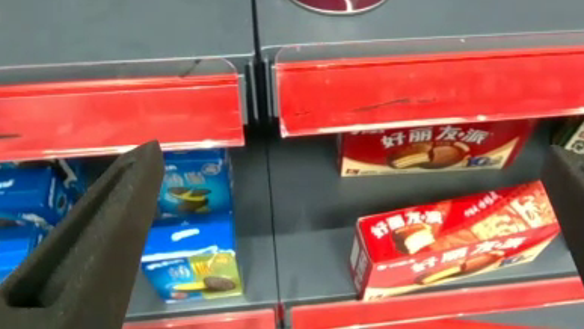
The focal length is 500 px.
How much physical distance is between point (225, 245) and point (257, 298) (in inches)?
4.74

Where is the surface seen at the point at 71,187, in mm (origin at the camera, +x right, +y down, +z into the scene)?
(-232, 25, 537)

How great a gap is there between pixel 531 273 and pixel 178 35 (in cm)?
47.1

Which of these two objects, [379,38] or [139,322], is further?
[139,322]

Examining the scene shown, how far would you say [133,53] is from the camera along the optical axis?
0.256m

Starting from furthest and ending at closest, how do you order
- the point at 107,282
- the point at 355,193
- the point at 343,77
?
the point at 355,193 > the point at 343,77 > the point at 107,282

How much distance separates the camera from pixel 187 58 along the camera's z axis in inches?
9.65

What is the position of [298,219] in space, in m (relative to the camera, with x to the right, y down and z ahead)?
(0.007, 0.064, 0.576)

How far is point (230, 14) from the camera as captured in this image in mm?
272

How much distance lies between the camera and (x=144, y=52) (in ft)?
0.843

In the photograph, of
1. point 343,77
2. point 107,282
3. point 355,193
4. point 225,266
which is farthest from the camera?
point 355,193

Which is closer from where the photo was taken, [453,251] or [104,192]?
[104,192]

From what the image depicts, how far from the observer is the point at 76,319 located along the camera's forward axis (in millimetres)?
78

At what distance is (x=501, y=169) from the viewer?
60.6 cm

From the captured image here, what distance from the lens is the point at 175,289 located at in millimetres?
489

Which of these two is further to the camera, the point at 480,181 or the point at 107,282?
the point at 480,181

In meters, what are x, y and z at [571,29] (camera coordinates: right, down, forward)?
(0.143, -0.069, 0.246)

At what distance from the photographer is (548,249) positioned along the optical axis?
21.79 inches

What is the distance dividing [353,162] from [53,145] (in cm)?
39.1

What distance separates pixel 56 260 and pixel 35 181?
0.444 meters

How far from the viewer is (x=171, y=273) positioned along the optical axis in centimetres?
45.8

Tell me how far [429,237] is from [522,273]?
6.19 inches

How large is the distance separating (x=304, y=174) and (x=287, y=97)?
14.30 inches
